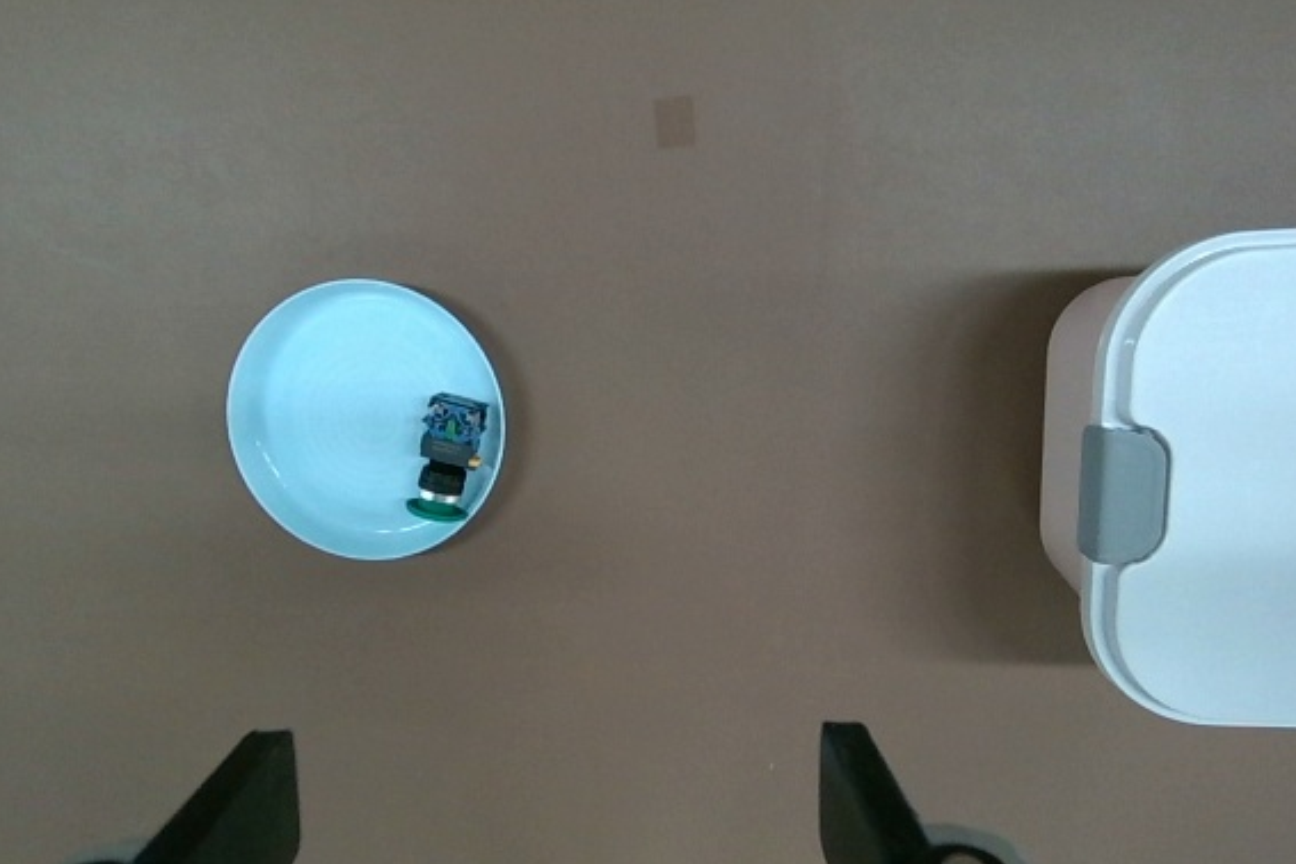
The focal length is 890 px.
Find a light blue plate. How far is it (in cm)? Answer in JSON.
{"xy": [341, 369], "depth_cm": 58.3}
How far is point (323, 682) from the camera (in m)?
0.62
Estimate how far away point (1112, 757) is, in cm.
58.7
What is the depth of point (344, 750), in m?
0.63
